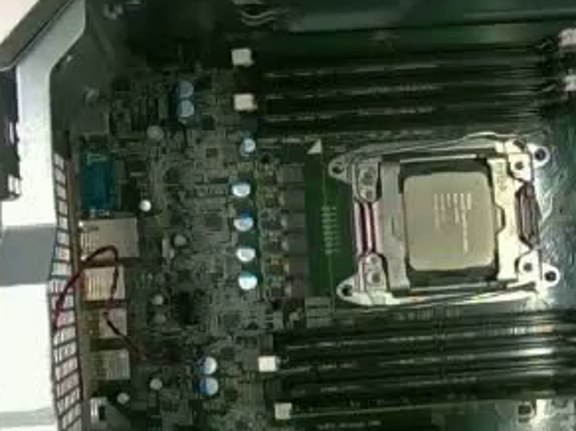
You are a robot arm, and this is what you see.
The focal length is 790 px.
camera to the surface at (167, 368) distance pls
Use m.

0.348

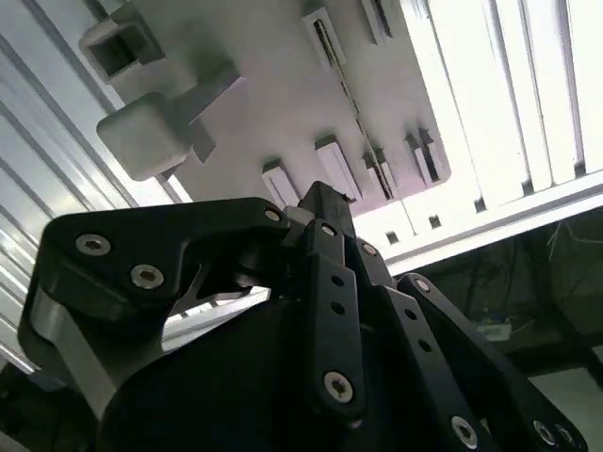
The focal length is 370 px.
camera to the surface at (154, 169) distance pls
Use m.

0.159

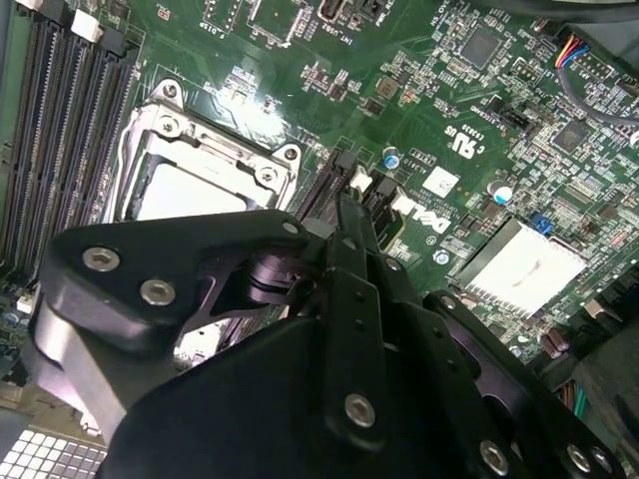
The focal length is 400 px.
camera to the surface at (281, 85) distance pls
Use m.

0.161

